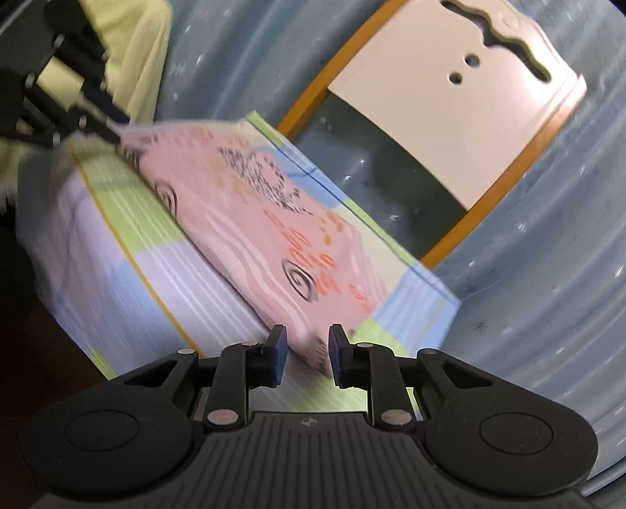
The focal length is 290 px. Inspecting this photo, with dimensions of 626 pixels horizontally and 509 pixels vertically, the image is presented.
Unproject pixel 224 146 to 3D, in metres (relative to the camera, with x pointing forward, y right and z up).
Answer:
(0.306, -0.097, 0.137)

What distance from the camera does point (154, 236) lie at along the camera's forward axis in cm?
19.1

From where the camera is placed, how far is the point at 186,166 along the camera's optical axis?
23.9 cm

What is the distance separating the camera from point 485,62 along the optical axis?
34.3 cm

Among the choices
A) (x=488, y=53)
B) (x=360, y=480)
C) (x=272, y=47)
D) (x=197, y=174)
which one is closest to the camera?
(x=360, y=480)

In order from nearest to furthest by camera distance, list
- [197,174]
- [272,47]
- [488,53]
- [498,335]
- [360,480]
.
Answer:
[360,480], [197,174], [488,53], [272,47], [498,335]

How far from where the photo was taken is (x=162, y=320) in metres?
0.17

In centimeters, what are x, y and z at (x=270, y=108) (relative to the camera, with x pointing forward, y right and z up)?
(52.0, -7.8, 31.4)

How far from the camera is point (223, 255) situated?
0.20 m

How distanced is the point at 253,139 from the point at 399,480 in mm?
488

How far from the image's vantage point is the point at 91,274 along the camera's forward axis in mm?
180

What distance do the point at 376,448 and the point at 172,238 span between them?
7.78 inches

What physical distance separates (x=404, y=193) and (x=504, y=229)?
235 mm

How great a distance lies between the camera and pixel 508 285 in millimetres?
541

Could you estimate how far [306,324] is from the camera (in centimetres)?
20.6

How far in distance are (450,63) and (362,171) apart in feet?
0.93

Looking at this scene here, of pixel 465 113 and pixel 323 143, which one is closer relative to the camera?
pixel 465 113

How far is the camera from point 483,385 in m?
0.07

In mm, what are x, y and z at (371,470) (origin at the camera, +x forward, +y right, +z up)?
(42, 11, -35)

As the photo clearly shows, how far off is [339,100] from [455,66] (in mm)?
236

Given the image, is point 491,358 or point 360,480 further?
point 491,358

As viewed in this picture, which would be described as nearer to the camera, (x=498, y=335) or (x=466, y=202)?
(x=466, y=202)

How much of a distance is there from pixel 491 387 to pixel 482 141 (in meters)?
0.50
